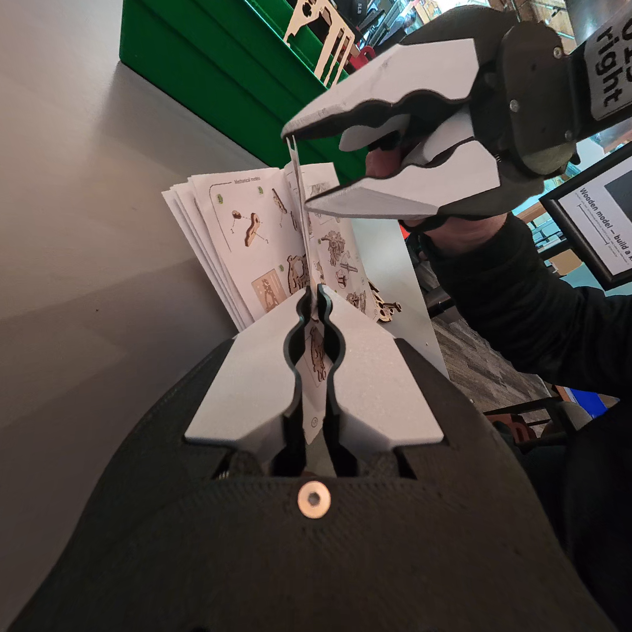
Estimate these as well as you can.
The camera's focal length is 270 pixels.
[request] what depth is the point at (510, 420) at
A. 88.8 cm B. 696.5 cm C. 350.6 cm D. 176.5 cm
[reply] D.
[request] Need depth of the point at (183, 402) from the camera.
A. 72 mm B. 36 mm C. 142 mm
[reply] A.
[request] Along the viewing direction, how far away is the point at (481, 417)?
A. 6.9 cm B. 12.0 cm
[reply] A.
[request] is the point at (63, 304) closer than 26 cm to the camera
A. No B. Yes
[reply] B.
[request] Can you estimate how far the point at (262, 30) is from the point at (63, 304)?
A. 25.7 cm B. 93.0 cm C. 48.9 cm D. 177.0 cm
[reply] A.
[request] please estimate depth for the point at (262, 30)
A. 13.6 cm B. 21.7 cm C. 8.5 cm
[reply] B.
